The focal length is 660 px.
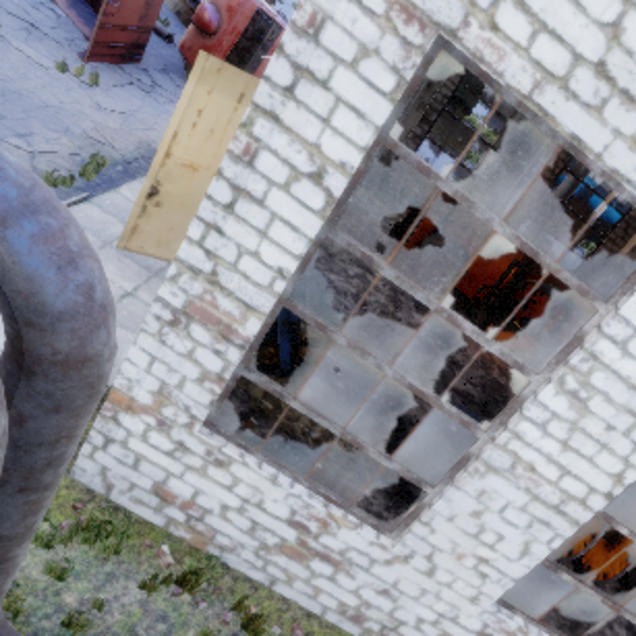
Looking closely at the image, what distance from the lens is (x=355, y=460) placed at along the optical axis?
463 inches

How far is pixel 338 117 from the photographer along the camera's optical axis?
6.52 meters

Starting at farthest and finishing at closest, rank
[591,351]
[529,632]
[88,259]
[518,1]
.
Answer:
1. [529,632]
2. [591,351]
3. [518,1]
4. [88,259]

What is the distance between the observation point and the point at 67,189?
14.9 meters

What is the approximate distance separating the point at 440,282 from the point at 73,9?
13.3 m

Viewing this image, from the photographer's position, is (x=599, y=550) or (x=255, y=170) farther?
(x=599, y=550)

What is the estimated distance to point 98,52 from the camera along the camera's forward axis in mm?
20441

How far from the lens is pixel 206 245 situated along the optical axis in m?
7.38

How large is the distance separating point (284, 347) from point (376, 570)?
457 centimetres

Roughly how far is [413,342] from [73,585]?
10.8 metres

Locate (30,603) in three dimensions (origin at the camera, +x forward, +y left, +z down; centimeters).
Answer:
(757, 315, 321)

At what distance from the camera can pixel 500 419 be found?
291 inches

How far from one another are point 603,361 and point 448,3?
3625mm

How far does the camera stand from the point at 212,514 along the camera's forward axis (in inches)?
349

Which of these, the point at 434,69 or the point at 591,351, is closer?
the point at 591,351

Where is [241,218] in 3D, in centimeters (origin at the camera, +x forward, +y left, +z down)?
(716, 70, -94)

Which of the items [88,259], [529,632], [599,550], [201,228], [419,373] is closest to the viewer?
[88,259]

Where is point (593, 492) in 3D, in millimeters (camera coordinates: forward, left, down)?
(7243, -3267, 2048)

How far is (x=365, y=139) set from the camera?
653 cm

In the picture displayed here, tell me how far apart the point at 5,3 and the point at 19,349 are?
63.1 ft

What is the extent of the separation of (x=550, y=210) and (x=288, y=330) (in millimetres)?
16497

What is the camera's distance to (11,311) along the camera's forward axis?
3974 mm

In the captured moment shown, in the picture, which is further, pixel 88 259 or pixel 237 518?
pixel 237 518
